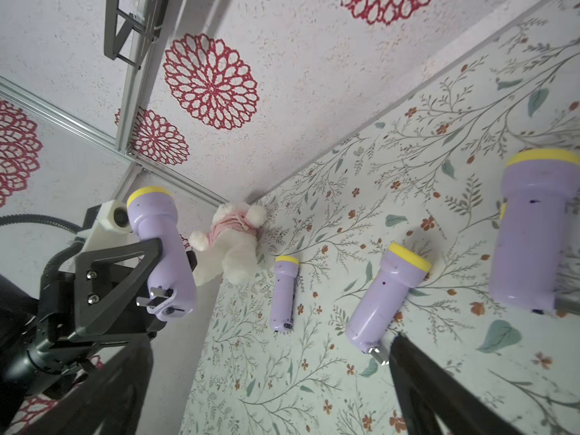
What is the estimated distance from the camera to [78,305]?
0.17 metres

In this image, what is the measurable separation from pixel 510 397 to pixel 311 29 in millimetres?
490

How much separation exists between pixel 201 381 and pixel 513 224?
679mm

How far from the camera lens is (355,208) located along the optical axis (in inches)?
16.65

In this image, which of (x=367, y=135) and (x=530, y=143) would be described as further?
(x=367, y=135)

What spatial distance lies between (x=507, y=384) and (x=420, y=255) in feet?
0.42

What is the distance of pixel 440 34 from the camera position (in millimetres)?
392

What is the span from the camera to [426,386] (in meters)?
0.08

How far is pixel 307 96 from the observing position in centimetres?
50.7

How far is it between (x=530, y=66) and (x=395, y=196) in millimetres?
193

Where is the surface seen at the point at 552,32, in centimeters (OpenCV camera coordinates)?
(29.4, -19.4, 29.3)

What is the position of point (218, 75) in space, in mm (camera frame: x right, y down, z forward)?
(-151, -276, 490)

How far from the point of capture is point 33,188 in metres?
0.57

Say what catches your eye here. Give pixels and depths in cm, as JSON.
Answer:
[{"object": "flashlight", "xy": [175, 270], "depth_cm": 18.9}, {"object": "metal plug", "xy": [153, 297], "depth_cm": 18.2}]

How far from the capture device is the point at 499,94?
1.020 ft

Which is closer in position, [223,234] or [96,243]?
[96,243]

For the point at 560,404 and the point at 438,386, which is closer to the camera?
the point at 438,386

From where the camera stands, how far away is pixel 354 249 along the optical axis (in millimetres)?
388
